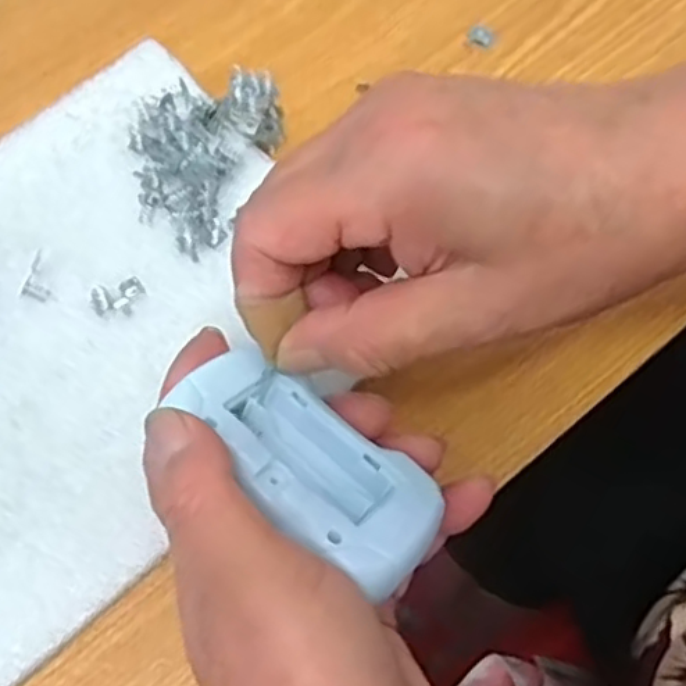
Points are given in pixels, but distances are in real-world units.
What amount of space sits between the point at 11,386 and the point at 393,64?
0.739 ft

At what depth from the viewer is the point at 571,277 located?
210mm

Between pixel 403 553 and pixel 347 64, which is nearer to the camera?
pixel 403 553

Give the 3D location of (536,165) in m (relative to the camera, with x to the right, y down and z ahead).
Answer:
(0.045, -0.042, 0.201)

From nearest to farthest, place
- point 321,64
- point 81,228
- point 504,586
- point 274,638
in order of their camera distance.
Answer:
1. point 274,638
2. point 81,228
3. point 321,64
4. point 504,586

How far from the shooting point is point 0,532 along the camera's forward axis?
277mm

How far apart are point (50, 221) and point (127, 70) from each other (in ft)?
0.262

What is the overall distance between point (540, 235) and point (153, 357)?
0.161 meters

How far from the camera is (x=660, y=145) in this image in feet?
0.689

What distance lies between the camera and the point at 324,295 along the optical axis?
24.6cm

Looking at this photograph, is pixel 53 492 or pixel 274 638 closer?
pixel 274 638

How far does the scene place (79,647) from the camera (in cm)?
26.8

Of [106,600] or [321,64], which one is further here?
[321,64]

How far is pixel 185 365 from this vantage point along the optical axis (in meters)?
0.263

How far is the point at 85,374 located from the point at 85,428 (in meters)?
0.022

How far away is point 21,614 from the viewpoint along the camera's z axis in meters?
0.265

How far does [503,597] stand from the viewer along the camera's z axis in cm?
71.0

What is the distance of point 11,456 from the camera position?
0.288 metres

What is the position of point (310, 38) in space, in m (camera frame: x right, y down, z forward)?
(-0.016, -0.145, 0.394)

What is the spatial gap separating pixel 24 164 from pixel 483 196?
22.8 centimetres

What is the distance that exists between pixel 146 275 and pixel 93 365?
0.042m

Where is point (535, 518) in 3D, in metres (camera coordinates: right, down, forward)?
(0.139, 0.128, 0.608)

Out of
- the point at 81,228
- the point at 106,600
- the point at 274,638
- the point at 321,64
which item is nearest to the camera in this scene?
the point at 274,638
